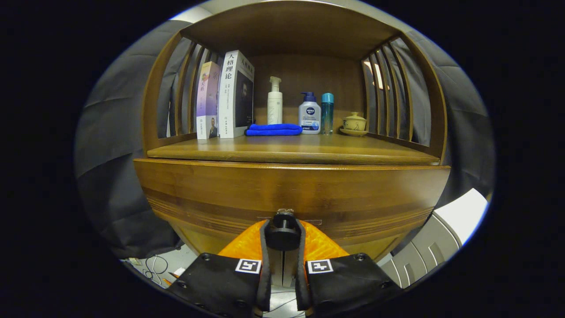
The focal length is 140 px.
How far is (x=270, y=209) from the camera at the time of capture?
6.73 inches

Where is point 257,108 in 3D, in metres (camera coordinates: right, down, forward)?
(-0.099, -0.225, 0.467)

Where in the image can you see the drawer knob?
(282, 230)

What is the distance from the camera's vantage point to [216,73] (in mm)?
270

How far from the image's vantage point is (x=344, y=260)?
0.063 m

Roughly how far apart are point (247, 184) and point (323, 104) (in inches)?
13.37

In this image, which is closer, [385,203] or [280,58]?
[385,203]

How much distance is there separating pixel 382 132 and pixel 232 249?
1.499ft

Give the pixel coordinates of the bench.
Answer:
(291,150)

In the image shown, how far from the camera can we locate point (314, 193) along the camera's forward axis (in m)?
0.160

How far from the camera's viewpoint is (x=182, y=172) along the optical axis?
0.165m

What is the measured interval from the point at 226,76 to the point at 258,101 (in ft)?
0.689

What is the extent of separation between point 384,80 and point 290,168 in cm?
41.3

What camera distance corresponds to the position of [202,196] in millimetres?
176

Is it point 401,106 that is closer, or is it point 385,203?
point 385,203

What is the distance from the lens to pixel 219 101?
10.99 inches

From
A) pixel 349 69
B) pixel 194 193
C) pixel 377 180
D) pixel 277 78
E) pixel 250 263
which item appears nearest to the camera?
pixel 250 263

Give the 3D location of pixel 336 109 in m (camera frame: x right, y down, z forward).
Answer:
(0.179, -0.223, 0.455)

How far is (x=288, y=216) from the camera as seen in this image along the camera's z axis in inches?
5.92
